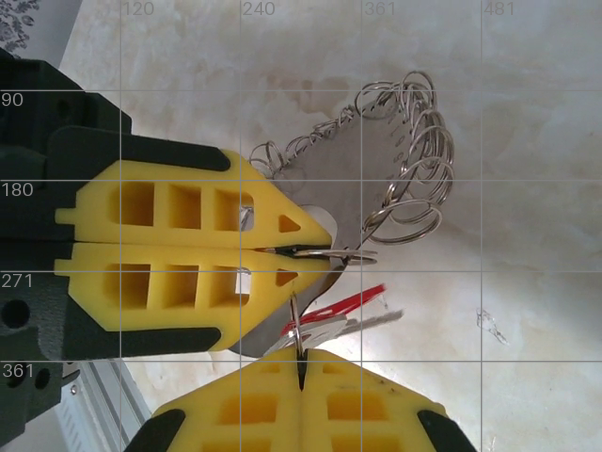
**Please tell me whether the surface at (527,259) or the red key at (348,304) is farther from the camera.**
The red key at (348,304)

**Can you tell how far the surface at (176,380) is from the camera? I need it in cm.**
28.2 centimeters

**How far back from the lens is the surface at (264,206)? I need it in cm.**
9.7 centimeters

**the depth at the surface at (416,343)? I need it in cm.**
17.8 centimeters

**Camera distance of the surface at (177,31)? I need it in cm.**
35.7 centimeters

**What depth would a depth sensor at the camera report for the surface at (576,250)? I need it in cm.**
14.5 centimeters

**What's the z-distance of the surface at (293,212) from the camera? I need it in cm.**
9.9 centimeters

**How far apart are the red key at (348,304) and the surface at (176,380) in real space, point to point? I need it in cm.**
16.4 centimeters

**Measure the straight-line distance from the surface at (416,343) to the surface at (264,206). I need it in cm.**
12.1 centimeters

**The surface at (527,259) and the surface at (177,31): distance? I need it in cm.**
36.1 centimeters

